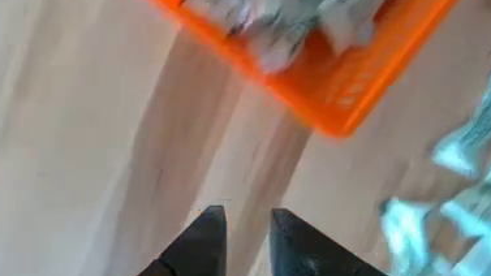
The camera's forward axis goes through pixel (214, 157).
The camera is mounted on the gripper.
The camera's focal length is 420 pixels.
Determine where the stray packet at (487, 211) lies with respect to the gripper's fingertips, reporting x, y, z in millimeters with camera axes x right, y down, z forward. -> (136, 10, 113)
